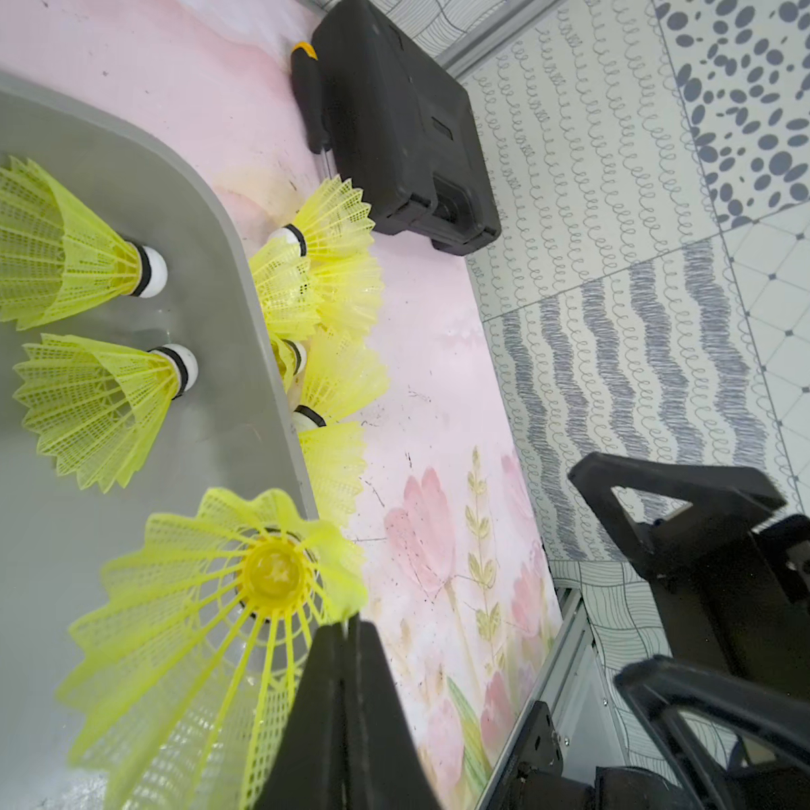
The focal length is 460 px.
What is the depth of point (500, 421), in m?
0.586
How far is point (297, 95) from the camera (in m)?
0.399
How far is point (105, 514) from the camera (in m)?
0.216
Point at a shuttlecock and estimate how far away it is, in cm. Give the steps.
Location: (90, 262)
Opposite edges: (11, 319), (91, 210)
Apparent size = √((91 − 11)² + (319 − 210)²) = 135 px
True size ≈ 5.8 cm
Distance = focal length × true size / apparent size = 460 × 5.8 / 135 = 19.8 cm
